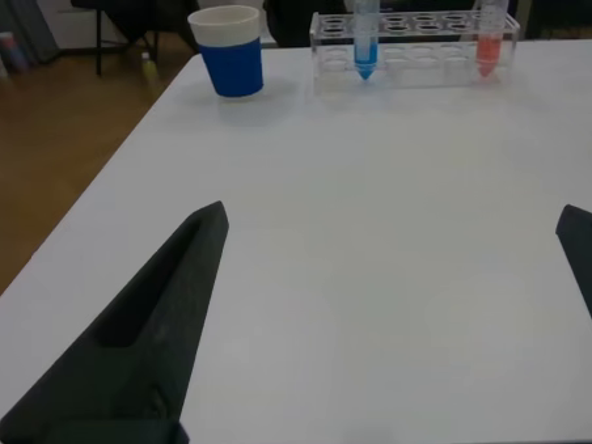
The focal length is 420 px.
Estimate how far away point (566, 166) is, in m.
0.39
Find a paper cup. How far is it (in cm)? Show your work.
Position in the image: (225, 25)
Edge pixels: (200, 53), (260, 49)
Size in pixels = sqrt((260 - 200)^2 + (53 - 49)^2) = 60 px
Real size ≈ 6.6 cm
Depth = focal length * real size / size in pixels = 420 * 6.6 / 60 = 46.2 cm
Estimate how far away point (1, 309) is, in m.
0.29
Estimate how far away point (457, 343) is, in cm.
25.7
